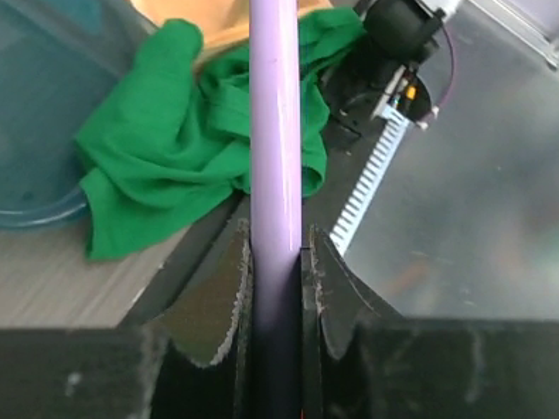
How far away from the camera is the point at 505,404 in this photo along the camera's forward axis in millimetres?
32

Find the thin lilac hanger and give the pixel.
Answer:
(273, 33)

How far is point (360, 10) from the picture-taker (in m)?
0.760

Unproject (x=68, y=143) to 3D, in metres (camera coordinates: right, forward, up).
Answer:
(-0.210, 0.555, 0.066)

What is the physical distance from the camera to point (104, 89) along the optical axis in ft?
1.921

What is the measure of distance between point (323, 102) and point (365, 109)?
7.1 cm

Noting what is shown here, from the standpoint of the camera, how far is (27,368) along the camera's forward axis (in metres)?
0.033

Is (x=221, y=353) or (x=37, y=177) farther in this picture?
(x=37, y=177)

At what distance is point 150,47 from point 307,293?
18.53 inches

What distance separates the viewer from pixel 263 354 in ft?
0.382

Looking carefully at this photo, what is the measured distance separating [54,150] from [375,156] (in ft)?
1.199

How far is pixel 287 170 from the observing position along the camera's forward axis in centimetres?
12.0

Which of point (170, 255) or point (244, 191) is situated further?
point (244, 191)

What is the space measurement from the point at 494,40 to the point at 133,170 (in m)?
0.630

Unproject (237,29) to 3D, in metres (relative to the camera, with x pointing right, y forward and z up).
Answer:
(-0.047, 0.607, 0.202)

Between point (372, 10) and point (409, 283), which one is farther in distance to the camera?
point (409, 283)

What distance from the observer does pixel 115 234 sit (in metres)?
0.509

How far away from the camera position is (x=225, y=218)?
58.9 cm
